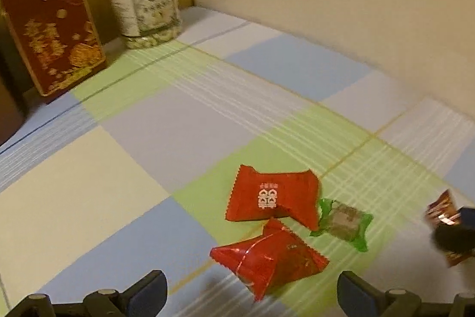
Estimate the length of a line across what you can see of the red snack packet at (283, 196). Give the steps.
Actual size ≈ 6.3 cm
Endpoints: (231, 190), (317, 201)
Size in pixels = sqrt((317 - 231)^2 + (201 - 190)^2) = 87 px
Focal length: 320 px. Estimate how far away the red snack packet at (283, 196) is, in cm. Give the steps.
Distance from the camera = focal length * actual size / size in pixels = 320 * 6.3 / 87 = 23.2 cm
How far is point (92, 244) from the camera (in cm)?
23.0
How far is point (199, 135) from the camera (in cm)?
29.8
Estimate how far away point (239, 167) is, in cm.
27.0
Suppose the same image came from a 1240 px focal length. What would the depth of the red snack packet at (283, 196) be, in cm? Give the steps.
Distance from the camera = focal length * actual size / size in pixels = 1240 * 6.3 / 87 = 89.8 cm
